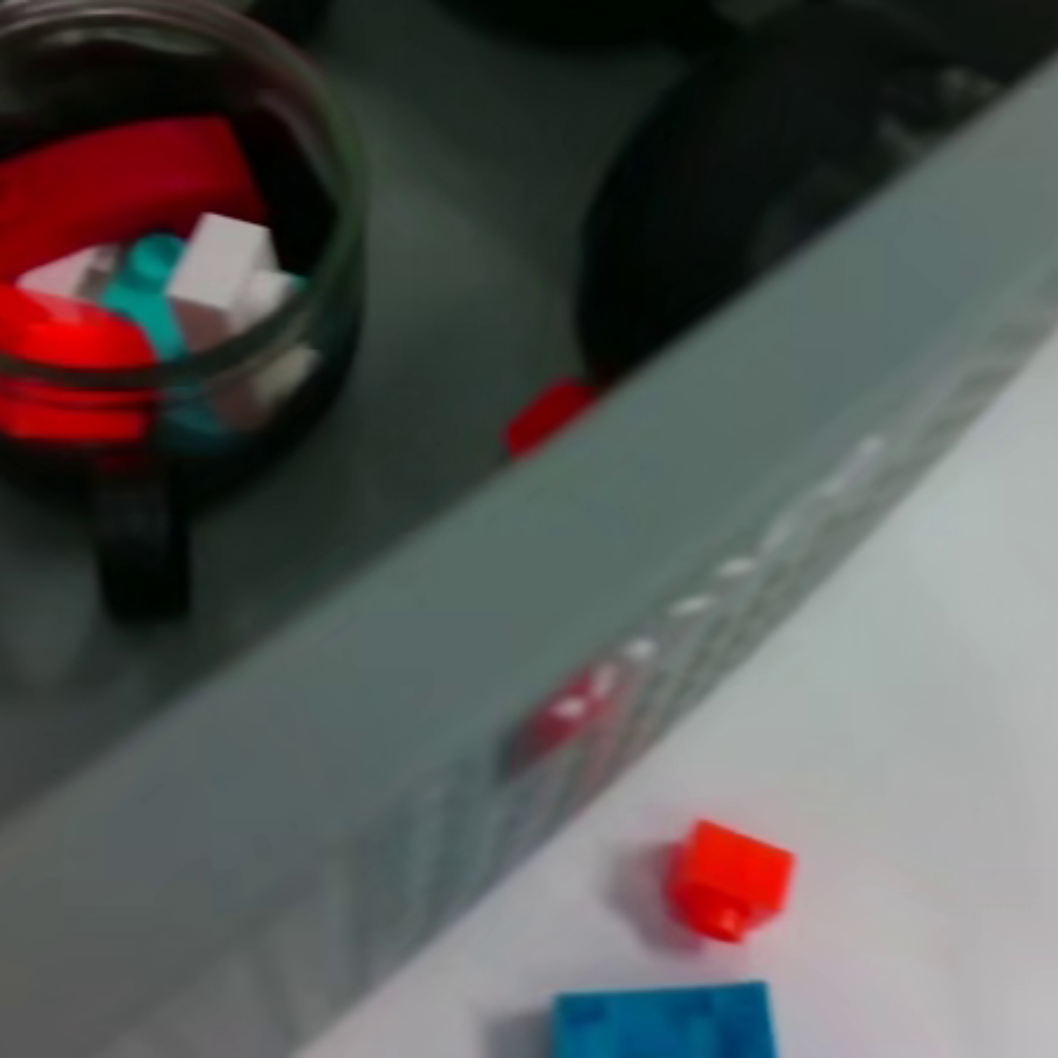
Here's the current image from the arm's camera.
Measure the width of the small red block at pixel x=730, y=877 from the image.
(a) 1.7 centimetres
(b) 3.2 centimetres
(a) 1.7 centimetres
How far away from the viewer does the square blue block at pixel x=667, y=1021 sit?
(a) 20.8 centimetres
(b) 11.7 centimetres
(c) 37.2 centimetres
(a) 20.8 centimetres
